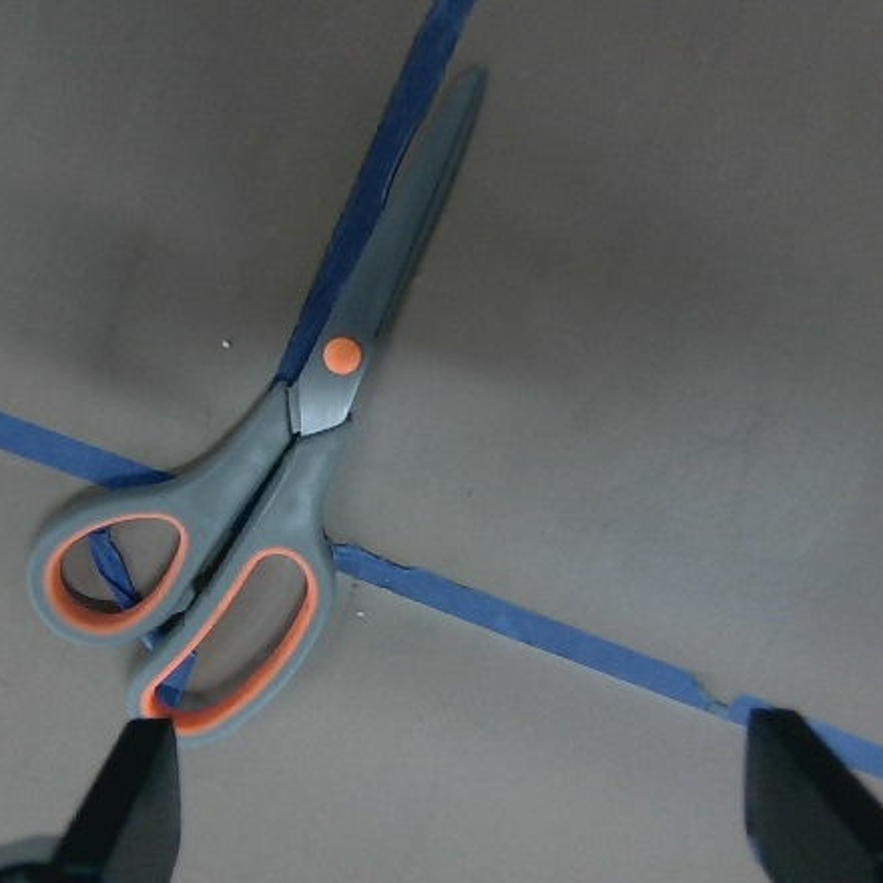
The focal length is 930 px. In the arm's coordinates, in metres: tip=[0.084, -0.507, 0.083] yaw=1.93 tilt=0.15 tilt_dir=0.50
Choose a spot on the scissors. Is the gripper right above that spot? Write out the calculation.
Scissors: at (241, 510)
Going straight down, the gripper lands at: (422, 542)
Error right in the image ≈ -0.046 m
Error up in the image ≈ 0.010 m
Image right, in the arm's axes = (cos(yaw), sin(yaw)) = (cos(1.93), sin(1.93)) = (-0.352, 0.936)
Image up, in the arm's axes = (-sin(yaw), cos(yaw)) = (-0.936, -0.352)
Move = error right × image right + error up × image up = -0.046 × (-0.352, 0.936) + 0.010 × (-0.936, -0.352) = (0.007, -0.047) m
Goal = tip + move = (0.084, -0.507) + (0.007, -0.047) = (0.091, -0.554) m
Length of the move = √(0.007² + (-0.047)²) = 0.048 m
Lined up (within 0.02 m)? 0.048 ≥ 0.02, so no
